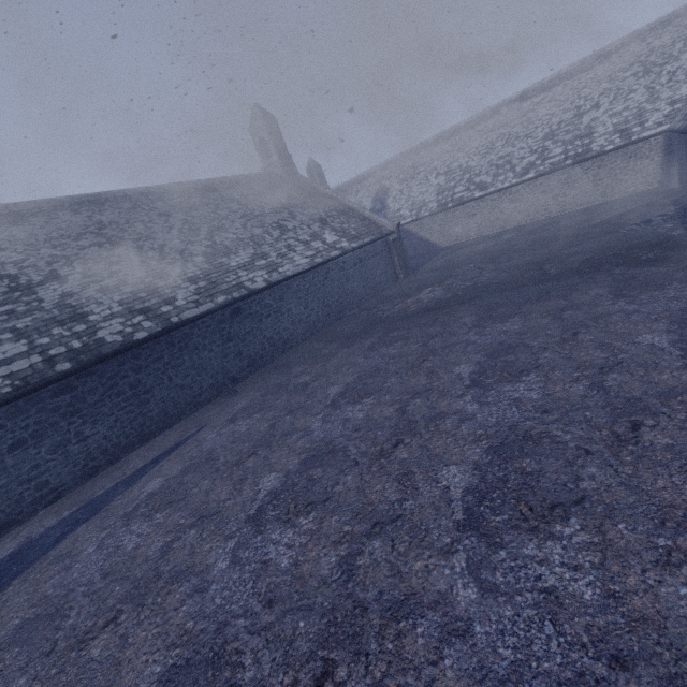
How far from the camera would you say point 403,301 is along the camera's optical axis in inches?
621

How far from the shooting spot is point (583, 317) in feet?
26.2

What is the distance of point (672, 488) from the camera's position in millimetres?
3623

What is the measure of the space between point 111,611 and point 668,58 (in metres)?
33.7

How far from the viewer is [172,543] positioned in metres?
5.64

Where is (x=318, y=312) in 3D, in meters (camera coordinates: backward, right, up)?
(-16.08, -1.18, 1.43)

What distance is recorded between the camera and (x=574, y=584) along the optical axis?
10.3 feet

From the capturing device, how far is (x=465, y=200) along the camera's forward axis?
26.1m

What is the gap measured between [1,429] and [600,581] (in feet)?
37.8

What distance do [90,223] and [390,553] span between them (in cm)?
1628

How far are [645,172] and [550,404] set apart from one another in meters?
23.0

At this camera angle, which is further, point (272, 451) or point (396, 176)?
point (396, 176)

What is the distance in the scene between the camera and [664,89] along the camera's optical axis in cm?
1942

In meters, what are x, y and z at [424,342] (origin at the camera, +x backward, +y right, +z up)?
(-9.99, 2.36, 0.02)

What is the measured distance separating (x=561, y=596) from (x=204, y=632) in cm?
383

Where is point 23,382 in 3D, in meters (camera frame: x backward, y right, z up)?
(-8.41, -7.84, -0.96)

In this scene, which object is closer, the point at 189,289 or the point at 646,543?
the point at 646,543

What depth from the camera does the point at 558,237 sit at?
16.6 meters

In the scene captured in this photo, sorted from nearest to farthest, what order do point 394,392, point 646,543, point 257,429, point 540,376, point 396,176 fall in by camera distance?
point 646,543
point 540,376
point 394,392
point 257,429
point 396,176

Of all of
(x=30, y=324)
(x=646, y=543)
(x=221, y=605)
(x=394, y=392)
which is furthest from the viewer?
(x=30, y=324)

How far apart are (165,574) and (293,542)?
2.04 metres

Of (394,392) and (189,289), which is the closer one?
(394,392)

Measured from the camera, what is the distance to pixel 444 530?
13.5 ft
